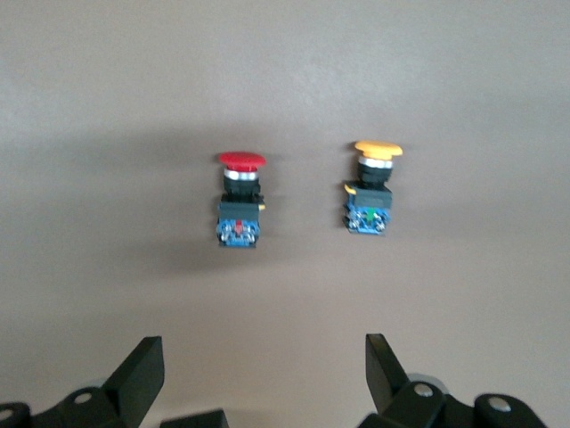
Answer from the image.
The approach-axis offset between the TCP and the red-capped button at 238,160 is 0.119 meters.
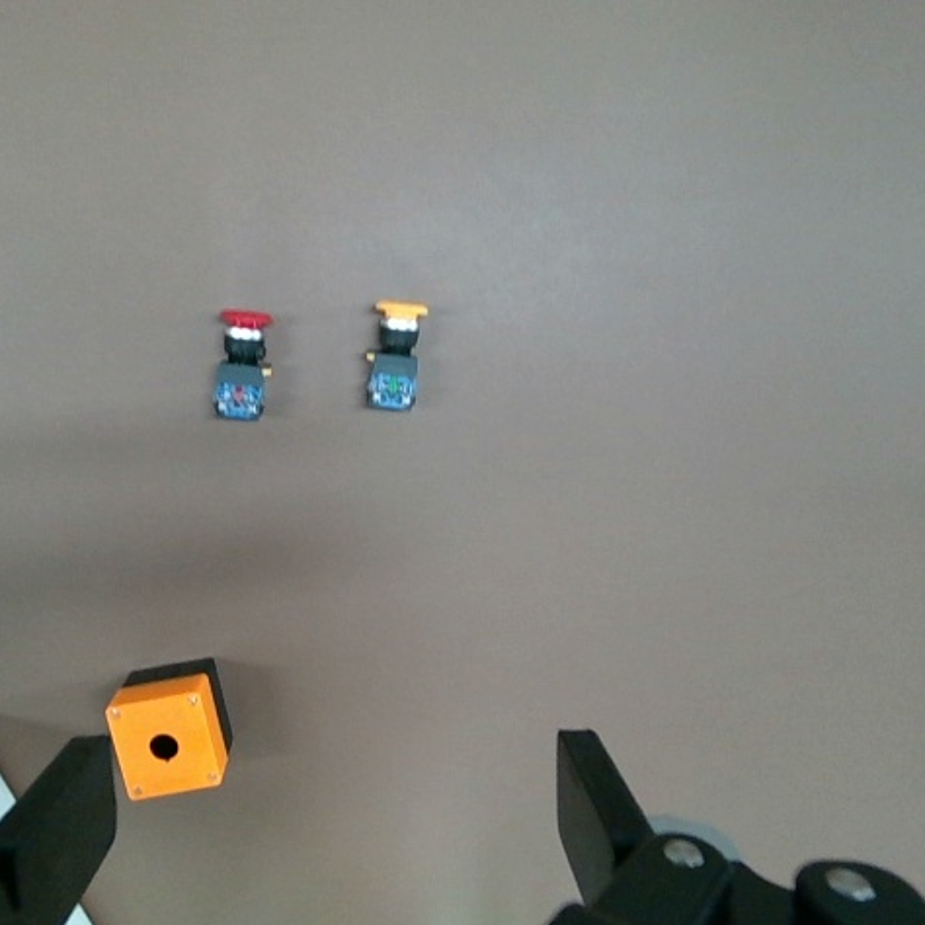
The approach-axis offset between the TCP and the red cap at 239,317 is 0.397 meters.
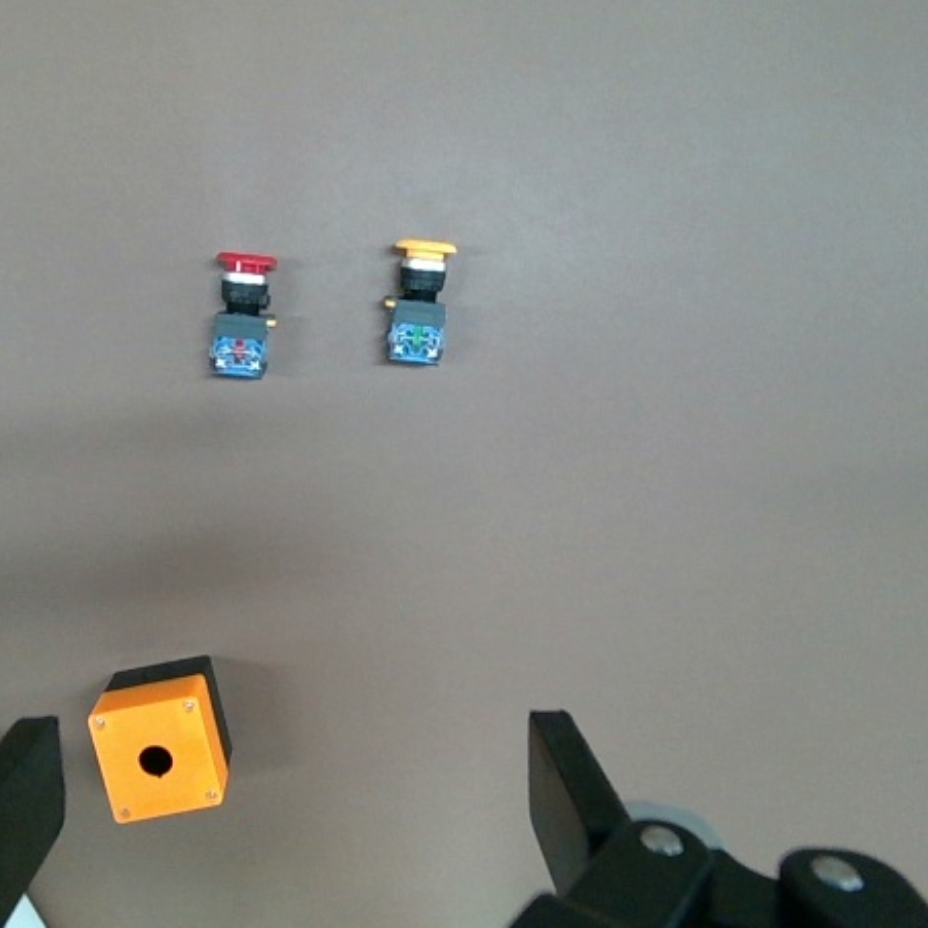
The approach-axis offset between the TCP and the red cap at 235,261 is 0.346 meters.
